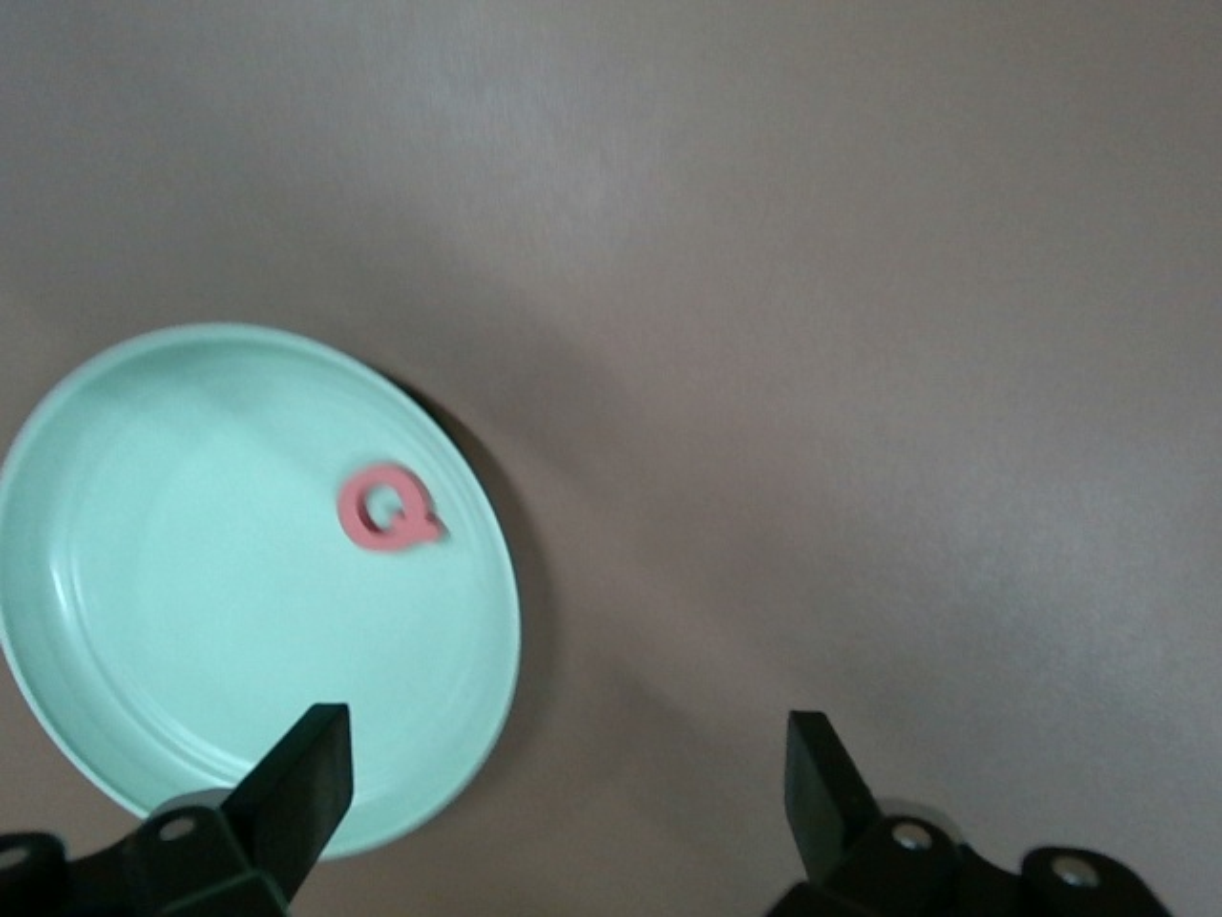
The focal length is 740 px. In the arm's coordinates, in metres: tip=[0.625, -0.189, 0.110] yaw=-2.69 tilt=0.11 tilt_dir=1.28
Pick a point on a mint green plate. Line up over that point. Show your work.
Mint green plate: at (188, 593)
Going straight down, the gripper lands at: (611, 582)
Gap right in the image ≈ -0.166 m
Gap up in the image ≈ -0.006 m
Image right, in the arm's axes = (cos(yaw), sin(yaw)) = (cos(-2.69), sin(-2.69)) = (-0.900, -0.436)
Image up, in the arm's axes = (-sin(yaw), cos(yaw)) = (0.436, -0.900)
Move = gap right × image right + gap up × image up = -0.166 × (-0.900, -0.436) + (-0.006) × (0.436, -0.900) = (0.147, 0.078) m
Goal = tip + move = (0.625, -0.189) + (0.147, 0.078) = (0.772, -0.111) m
Length of the move = √(0.147² + 0.078²) = 0.166 m
Lined up before the move (within 0.02 m)? 0.166 ≥ 0.02, so no
